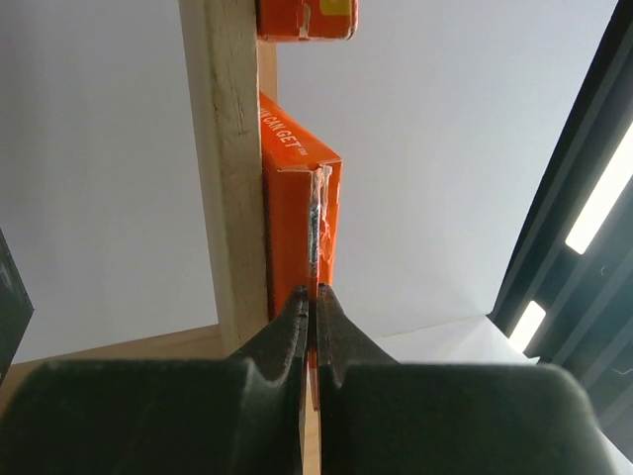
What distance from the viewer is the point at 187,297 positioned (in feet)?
1.814

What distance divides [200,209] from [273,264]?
36.6 centimetres

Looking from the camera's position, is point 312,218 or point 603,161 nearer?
point 312,218

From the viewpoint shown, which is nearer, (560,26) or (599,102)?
(560,26)

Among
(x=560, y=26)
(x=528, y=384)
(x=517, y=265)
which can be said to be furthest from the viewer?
(x=517, y=265)

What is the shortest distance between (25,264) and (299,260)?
45.5cm

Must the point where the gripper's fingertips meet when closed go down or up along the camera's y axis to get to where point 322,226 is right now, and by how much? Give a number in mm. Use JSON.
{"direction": "up", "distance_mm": 25}

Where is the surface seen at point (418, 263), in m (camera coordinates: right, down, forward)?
(0.175, 0.038, 0.669)

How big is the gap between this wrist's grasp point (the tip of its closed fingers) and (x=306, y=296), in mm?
22

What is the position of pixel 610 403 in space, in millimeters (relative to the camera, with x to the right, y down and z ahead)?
(1318, 723, 1723)

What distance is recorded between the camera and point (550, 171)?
1.898 meters

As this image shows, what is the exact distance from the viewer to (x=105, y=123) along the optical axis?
1.310ft

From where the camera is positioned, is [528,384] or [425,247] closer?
[528,384]

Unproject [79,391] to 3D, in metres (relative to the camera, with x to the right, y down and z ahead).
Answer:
(-0.020, 0.012, 0.032)

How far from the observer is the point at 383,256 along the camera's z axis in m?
0.632

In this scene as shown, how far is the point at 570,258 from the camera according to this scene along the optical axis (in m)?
1.853

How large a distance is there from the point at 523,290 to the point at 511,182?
173.8cm

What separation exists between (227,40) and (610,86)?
6.749ft

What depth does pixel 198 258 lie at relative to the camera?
0.524 meters

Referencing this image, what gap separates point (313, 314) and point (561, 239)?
214.0cm

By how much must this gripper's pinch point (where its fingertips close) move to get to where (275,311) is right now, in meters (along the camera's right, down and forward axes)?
(-0.015, 0.009, 0.009)

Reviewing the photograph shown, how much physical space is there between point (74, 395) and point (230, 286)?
0.402ft

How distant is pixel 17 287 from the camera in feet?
0.975

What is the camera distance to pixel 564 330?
1.906 metres

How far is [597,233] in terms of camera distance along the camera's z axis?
1719 mm

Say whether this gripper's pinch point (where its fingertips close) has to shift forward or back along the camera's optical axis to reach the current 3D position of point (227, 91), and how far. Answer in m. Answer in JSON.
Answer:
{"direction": "back", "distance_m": 0.031}

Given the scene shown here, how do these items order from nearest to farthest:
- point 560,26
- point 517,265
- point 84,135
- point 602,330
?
point 84,135, point 560,26, point 602,330, point 517,265
